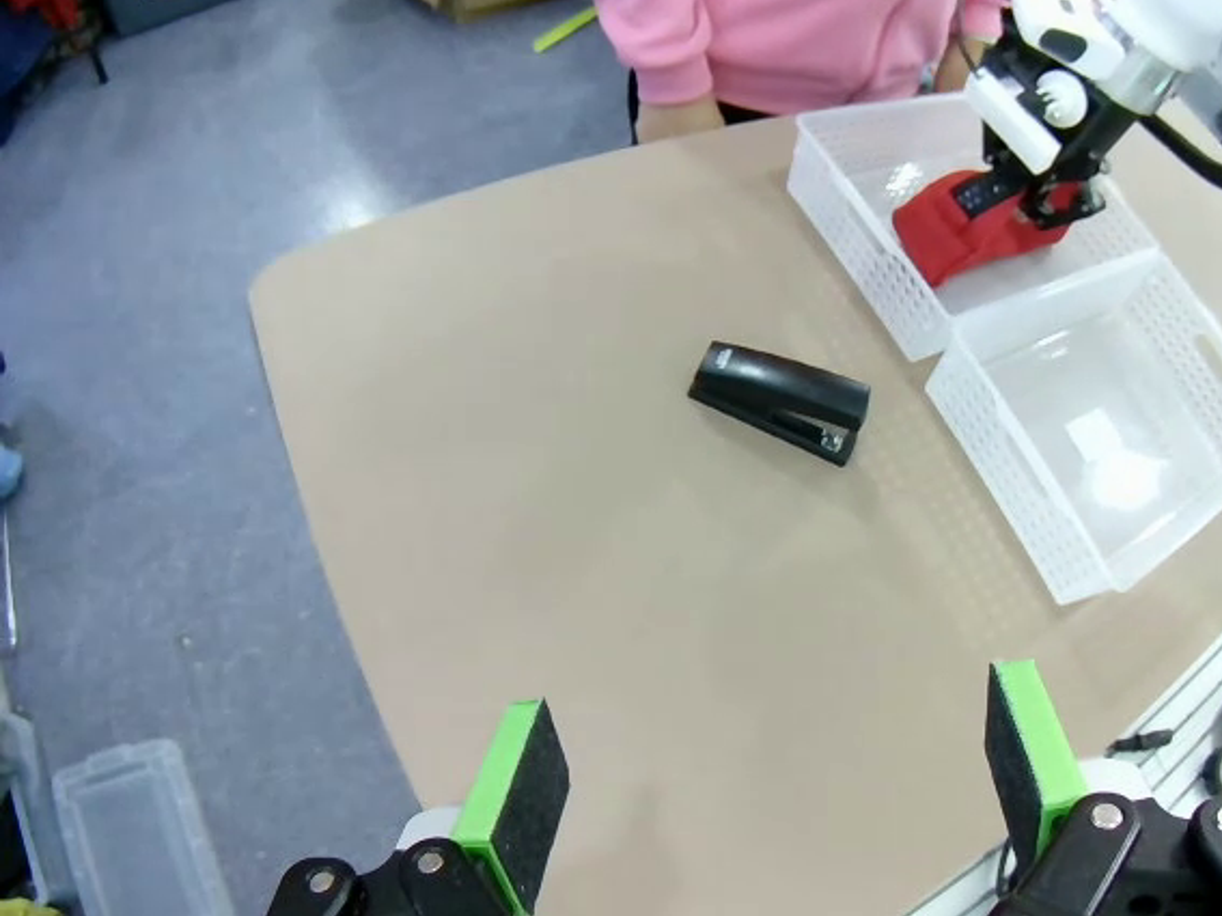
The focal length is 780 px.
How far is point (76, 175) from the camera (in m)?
1.599
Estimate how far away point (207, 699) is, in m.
1.195
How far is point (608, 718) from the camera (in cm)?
44.0
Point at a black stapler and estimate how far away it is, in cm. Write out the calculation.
Pixel: (807, 406)
Endpoints: (701, 365), (859, 428)
Span in the image = sqrt((859 - 701)^2 + (428 - 365)^2) = 170 px
Physical span ≈ 11.0 cm
Distance from the camera = focal length * physical span / span in the image = 780 * 11.0 / 170 = 50.5 cm
